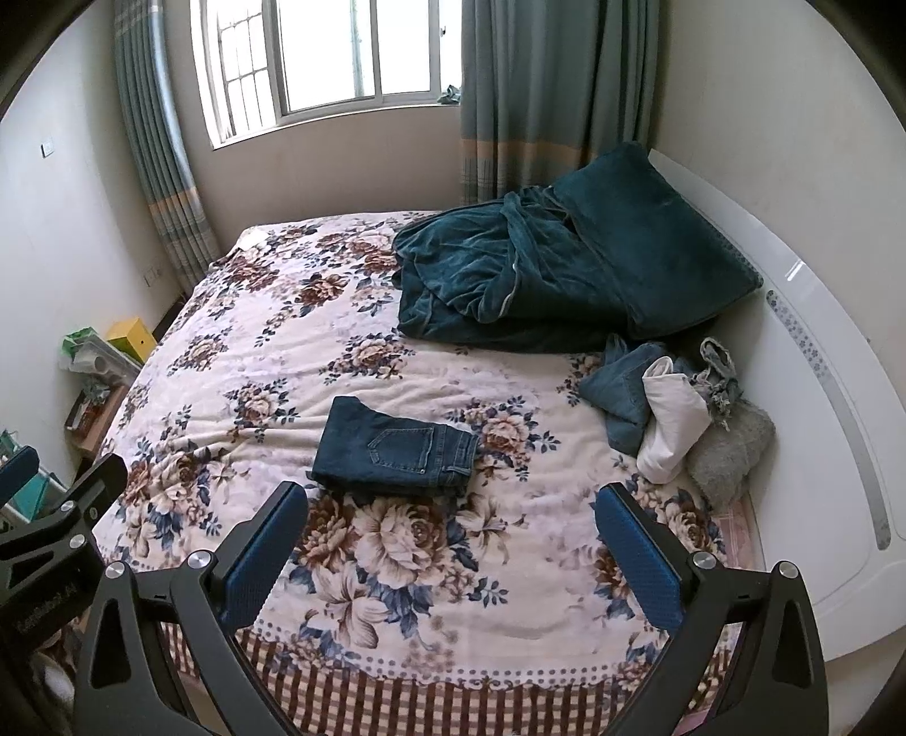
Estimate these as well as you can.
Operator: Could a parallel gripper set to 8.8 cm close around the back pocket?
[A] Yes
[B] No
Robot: B
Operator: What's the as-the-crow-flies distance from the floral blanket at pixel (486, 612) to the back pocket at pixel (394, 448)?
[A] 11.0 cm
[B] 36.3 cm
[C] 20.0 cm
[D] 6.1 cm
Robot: B
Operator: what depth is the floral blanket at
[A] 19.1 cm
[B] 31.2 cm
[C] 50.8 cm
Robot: C
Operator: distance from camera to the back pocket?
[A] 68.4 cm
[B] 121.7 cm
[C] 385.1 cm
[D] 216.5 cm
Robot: A
